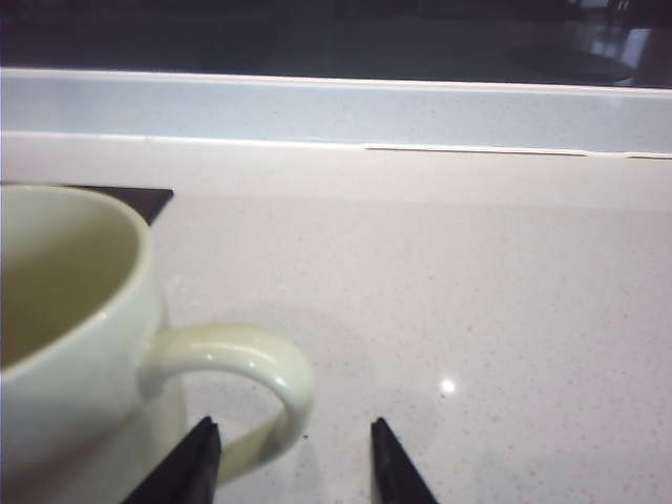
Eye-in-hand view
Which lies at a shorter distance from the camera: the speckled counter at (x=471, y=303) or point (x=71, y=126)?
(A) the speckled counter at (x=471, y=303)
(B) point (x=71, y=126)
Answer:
(A) the speckled counter at (x=471, y=303)
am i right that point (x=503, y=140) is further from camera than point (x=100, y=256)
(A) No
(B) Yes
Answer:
(B) Yes
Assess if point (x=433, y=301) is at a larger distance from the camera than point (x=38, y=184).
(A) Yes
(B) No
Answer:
(B) No
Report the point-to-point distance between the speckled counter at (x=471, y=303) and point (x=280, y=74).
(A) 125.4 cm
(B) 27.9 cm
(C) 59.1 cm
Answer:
(B) 27.9 cm
